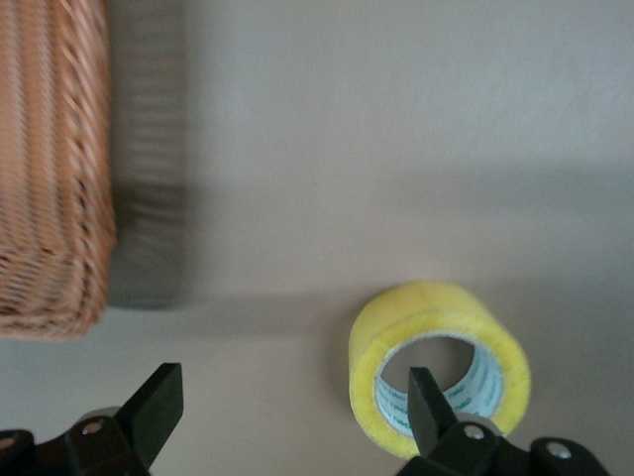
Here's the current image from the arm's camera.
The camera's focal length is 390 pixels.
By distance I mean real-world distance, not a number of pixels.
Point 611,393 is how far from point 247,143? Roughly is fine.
316 mm
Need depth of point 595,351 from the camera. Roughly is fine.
273 mm
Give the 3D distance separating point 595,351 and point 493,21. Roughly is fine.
234 mm
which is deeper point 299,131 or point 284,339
point 284,339
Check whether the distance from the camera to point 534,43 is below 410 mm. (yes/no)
yes
